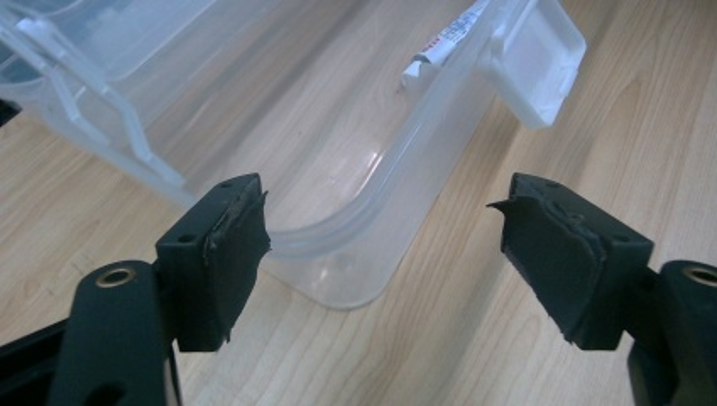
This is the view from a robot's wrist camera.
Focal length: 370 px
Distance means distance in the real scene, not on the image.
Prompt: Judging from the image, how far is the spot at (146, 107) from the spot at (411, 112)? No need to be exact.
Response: About 235 mm.

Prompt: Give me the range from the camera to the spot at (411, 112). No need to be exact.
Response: Roughly 272 mm from the viewpoint.

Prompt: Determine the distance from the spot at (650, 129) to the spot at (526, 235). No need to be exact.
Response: Estimated: 210 mm.

